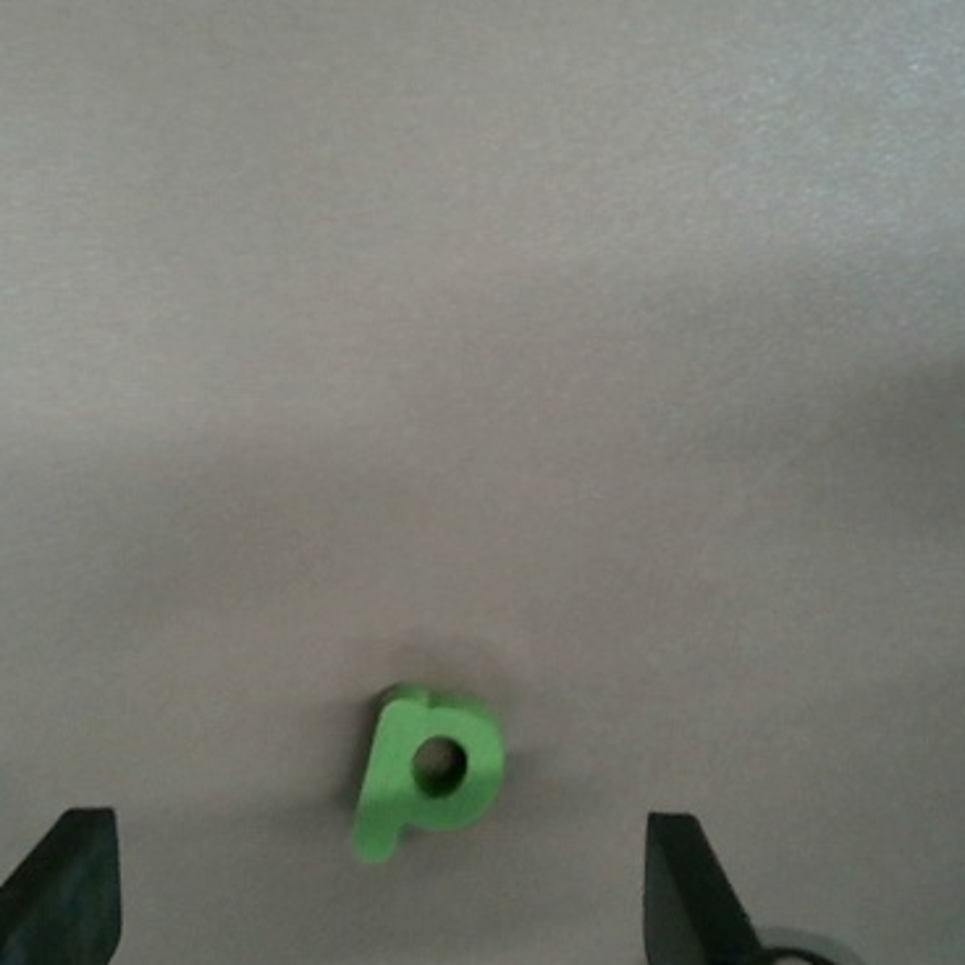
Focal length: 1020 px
(1) What vertical jog, in the end effector's frame, puts the fingertips in line with the green letters located at column 428, row 769?
Solution: 9 millimeters up.
(2) Teleop check — nudging the hand 10 millimeters forward, would it still be short of the green letters located at column 428, row 769? True or false?
Solution: True.
(3) The gripper needs to line up with the green letters located at column 428, row 769; what side-to-side move does that take?
Solution: 7 millimeters to the right.
